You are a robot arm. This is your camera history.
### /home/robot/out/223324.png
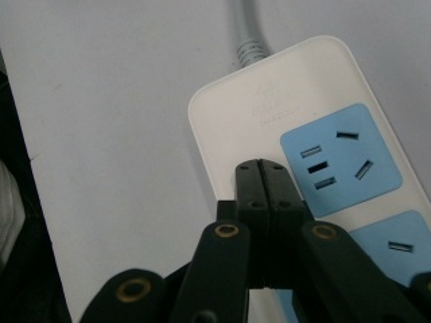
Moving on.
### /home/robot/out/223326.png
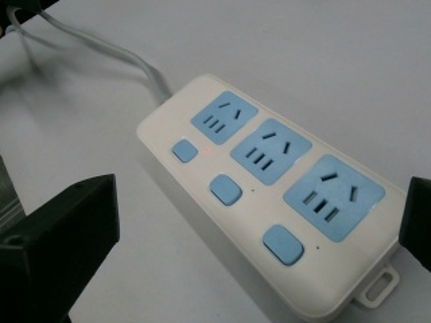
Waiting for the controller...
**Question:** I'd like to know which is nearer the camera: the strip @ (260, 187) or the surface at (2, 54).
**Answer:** Closer: the strip @ (260, 187)

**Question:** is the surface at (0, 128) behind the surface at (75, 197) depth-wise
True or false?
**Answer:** true

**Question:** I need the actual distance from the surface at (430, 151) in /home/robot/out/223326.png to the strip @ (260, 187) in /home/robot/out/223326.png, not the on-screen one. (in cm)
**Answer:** Just about 9.9 cm.

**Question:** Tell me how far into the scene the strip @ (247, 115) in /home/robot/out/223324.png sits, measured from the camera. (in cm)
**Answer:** Depth: 11.7 cm.

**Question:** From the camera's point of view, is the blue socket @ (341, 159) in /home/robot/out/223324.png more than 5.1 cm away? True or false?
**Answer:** true

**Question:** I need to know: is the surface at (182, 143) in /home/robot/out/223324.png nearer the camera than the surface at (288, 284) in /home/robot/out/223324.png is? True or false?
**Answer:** false

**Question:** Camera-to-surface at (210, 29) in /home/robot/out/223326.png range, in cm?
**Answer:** Roughly 30.4 cm.

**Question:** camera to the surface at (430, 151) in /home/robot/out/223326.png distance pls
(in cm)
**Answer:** Its depth is about 15.7 cm.

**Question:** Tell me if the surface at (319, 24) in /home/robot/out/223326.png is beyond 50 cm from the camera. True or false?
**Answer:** false

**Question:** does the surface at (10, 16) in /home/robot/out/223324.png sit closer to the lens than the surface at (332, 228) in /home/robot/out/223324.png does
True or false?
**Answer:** false

